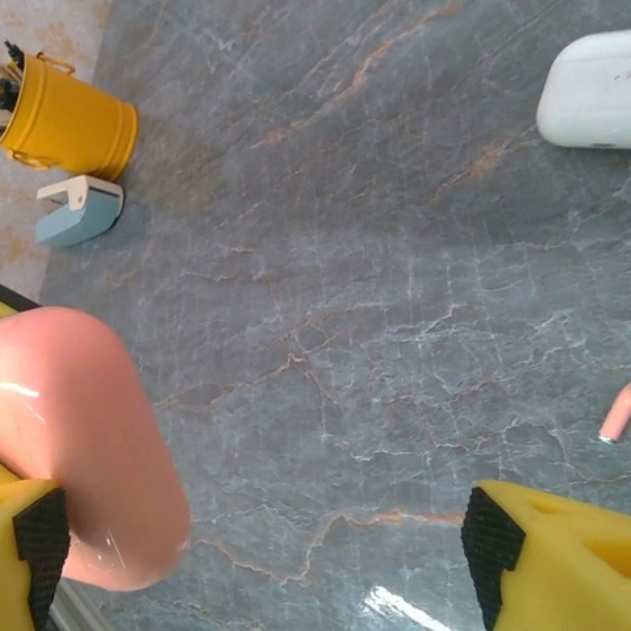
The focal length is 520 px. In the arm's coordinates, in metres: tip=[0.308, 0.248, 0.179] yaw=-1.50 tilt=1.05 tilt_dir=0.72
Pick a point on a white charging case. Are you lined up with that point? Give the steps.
White charging case: pixel (614, 86)
Going straight down, the gripper lands at: (564, 488)
Error right in the image ≈ 0.049 m
Error up in the image ≈ 0.146 m
Image right, in the arm's axes = (cos(yaw), sin(yaw)) = (cos(-1.50), sin(-1.50)) = (0.071, -0.997)
Image up, in the arm's axes = (-sin(yaw), cos(yaw)) = (0.997, 0.071)
Move = error right * image right + error up * image up = 0.049 * (0.071, -0.997) + 0.146 * (0.997, 0.071) = (0.149, -0.038) m
Target = tip + move = (0.308, 0.248) + (0.149, -0.038) = (0.457, 0.210) m
Length of the move = sqrt(0.149^2 + (-0.038)^2) = 0.154 m
Lined up (within 0.02 m)? 0.154 >= 0.02, so no
